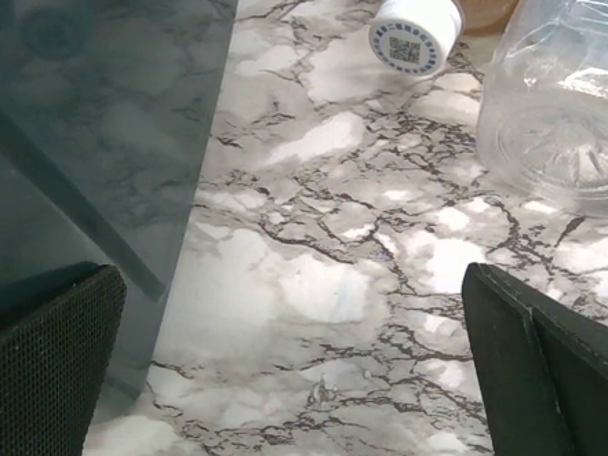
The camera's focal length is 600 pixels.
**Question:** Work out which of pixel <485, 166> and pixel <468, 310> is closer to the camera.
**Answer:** Pixel <468, 310> is in front.

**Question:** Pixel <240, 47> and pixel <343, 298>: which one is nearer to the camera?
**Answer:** Looks like pixel <343, 298>.

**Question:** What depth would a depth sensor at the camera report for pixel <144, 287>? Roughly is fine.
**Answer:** 0.19 m or so.

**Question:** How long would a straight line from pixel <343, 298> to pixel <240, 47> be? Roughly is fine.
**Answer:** Estimated: 0.13 m.

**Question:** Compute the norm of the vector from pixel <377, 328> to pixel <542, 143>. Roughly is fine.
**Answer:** roughly 0.08 m

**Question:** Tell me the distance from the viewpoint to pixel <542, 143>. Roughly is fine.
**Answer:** That's 0.18 m.

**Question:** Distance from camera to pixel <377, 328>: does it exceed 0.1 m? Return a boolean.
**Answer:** True

